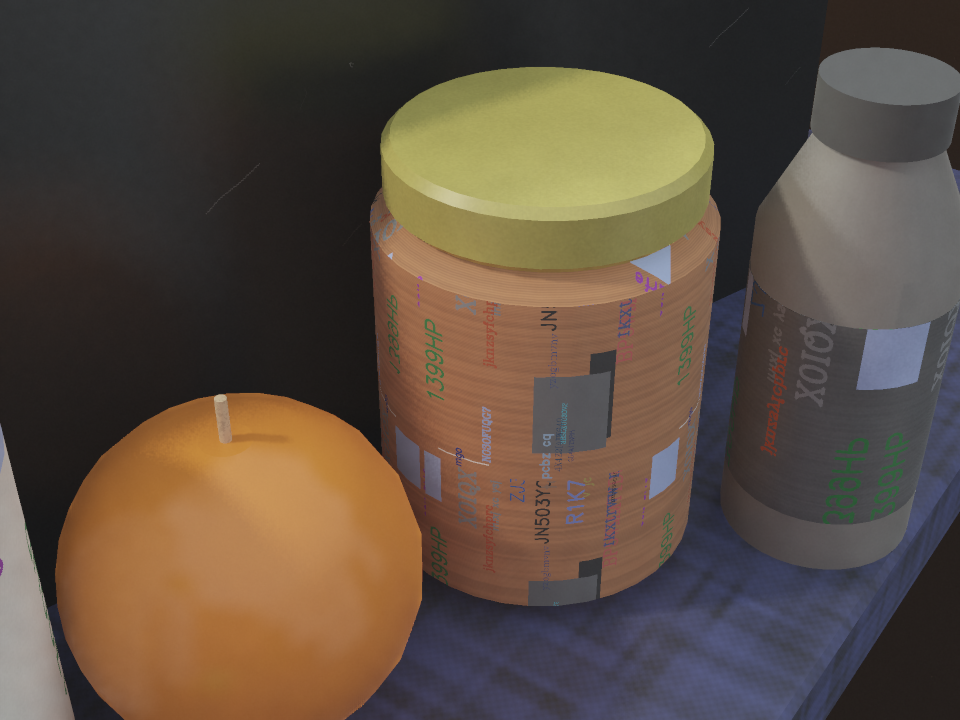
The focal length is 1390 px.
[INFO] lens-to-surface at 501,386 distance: 292 mm
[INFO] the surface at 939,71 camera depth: 297 mm
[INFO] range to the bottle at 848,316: 303 mm
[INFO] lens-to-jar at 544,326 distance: 281 mm
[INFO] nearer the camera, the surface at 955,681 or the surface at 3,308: the surface at 3,308
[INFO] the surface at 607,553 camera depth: 321 mm
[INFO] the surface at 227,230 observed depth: 316 mm
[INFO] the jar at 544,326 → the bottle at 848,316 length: 71 mm
